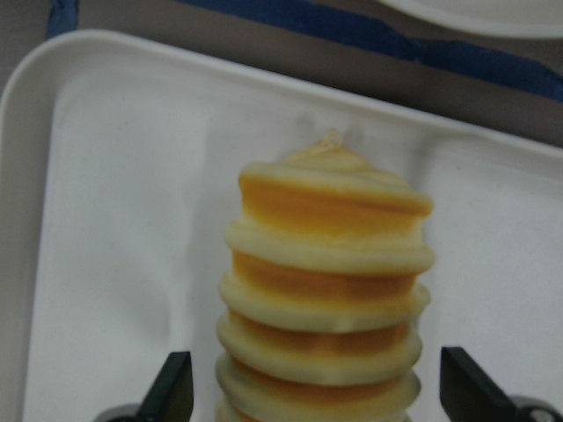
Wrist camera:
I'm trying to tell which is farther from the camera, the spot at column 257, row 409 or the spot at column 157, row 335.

the spot at column 157, row 335

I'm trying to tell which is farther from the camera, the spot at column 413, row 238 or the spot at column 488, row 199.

the spot at column 488, row 199

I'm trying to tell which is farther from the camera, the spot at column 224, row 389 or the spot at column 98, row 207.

the spot at column 98, row 207

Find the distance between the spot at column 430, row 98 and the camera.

13.7 centimeters

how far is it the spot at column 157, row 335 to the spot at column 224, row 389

4.9 centimeters

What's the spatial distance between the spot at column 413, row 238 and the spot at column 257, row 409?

6.5 centimeters

